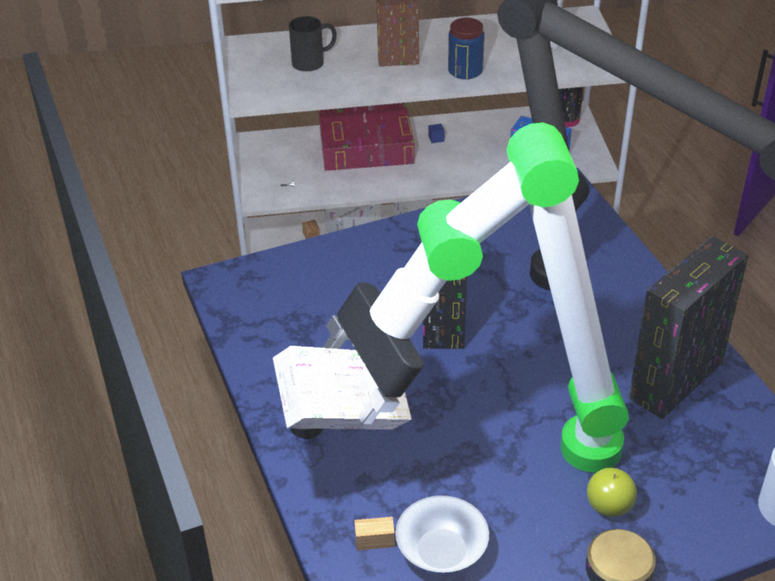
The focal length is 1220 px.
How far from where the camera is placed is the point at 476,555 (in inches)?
61.13

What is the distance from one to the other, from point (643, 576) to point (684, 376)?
1.100 feet

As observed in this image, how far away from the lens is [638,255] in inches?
79.13

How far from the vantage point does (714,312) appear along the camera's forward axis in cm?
169.1

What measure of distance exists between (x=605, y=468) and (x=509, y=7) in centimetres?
63.9

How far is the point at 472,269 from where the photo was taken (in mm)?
1414

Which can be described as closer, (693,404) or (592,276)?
(693,404)

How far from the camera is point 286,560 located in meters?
2.347

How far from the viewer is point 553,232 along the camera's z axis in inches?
54.74

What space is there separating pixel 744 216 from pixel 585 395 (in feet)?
5.159

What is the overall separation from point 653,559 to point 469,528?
0.777ft

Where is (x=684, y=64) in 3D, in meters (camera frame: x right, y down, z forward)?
(0.884, -0.672, 3.629)

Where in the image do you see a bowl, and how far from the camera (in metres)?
(441, 535), 1.596 metres

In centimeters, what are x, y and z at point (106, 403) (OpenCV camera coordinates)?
(-61.4, 24.7, 265.7)

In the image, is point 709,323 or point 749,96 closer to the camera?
point 709,323

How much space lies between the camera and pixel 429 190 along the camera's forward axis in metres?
2.749

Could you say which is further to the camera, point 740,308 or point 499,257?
point 740,308

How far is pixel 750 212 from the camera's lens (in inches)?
119.35
